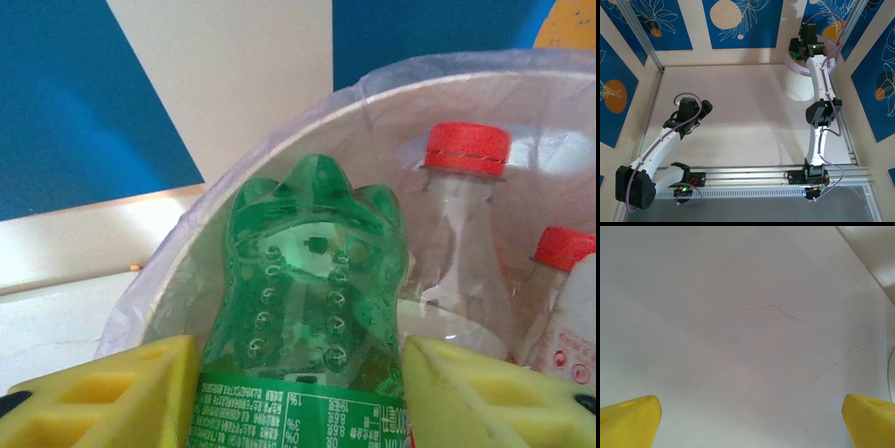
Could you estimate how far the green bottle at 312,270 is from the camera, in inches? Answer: 3.8 inches
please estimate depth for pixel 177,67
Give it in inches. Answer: 9.2 inches
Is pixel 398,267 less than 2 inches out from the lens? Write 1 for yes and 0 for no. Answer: 0
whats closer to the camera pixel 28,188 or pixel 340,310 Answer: Pixel 340,310
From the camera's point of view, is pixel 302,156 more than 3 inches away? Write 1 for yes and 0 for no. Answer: 1
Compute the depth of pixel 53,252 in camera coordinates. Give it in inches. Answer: 16.0 inches
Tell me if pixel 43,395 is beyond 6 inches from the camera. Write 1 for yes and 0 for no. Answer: 0
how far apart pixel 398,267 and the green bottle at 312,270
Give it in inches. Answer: 1.2 inches
